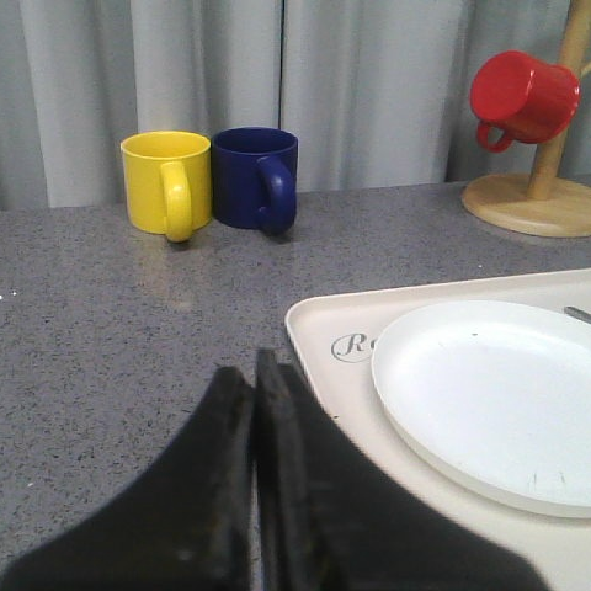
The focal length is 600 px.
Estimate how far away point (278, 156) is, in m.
0.576
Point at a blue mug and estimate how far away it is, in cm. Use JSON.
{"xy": [253, 159], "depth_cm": 57.1}
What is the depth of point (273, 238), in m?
0.595
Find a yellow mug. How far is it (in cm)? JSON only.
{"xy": [165, 163], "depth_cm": 56.2}
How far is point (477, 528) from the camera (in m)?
0.305
